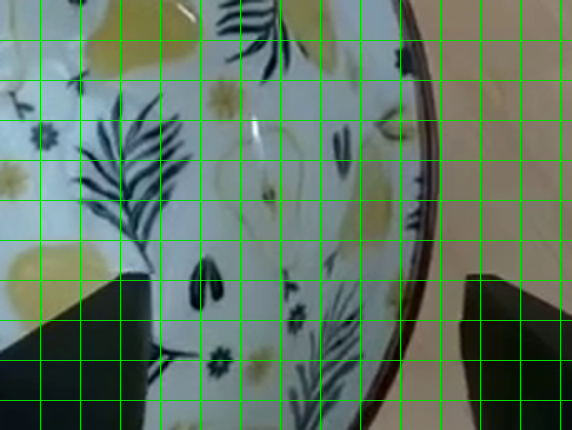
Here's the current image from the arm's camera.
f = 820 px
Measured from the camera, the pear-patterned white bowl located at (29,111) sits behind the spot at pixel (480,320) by 5.2 centimetres.
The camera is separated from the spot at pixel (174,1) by 14.2 centimetres.
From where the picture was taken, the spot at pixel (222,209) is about 14.6 centimetres away.
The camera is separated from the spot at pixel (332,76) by 12.1 centimetres.
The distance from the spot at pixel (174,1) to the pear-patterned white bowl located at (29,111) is 3.6 centimetres.
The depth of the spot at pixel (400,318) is 9.7 centimetres.
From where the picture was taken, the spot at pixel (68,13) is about 14.7 centimetres away.
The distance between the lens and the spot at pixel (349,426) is 9.9 centimetres.
